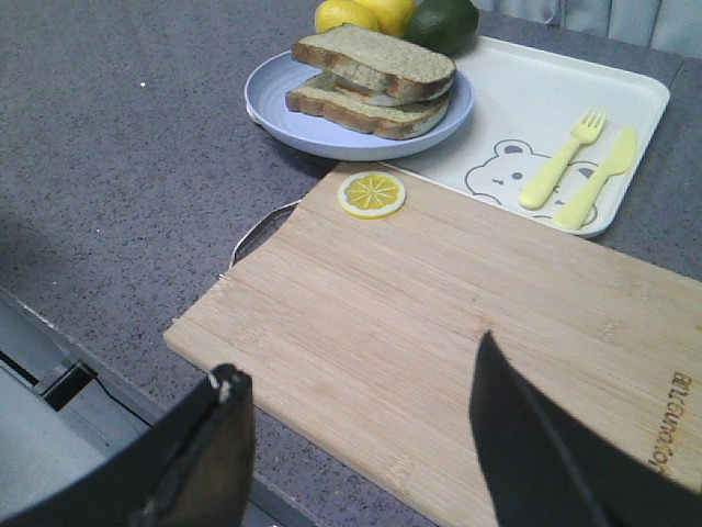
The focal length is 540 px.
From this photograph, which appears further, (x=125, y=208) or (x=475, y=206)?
(x=125, y=208)

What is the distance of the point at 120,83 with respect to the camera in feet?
2.095

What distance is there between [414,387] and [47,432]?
46.39 inches

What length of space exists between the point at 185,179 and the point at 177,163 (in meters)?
0.029

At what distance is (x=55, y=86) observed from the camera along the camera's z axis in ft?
2.102

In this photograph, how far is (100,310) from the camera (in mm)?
415

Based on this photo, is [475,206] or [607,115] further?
[607,115]

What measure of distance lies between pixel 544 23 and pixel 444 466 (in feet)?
1.965

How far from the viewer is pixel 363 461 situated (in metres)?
0.315

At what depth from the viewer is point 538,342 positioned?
14.20 inches

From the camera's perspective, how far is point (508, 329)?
369 millimetres

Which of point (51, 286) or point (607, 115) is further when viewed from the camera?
point (607, 115)

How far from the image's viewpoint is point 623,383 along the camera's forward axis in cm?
33.7

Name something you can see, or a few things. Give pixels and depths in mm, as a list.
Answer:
- yellow fork [562, 154]: 500 mm
- wooden cutting board [472, 318]: 376 mm
- green lime [441, 22]: 600 mm
- bread [373, 57]: 513 mm

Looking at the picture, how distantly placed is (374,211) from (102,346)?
0.757 feet

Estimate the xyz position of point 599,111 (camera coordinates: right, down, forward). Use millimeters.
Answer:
(253, -140, 548)

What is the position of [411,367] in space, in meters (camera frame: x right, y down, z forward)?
(0.042, 0.076, 0.353)

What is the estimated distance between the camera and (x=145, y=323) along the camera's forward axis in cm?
40.5
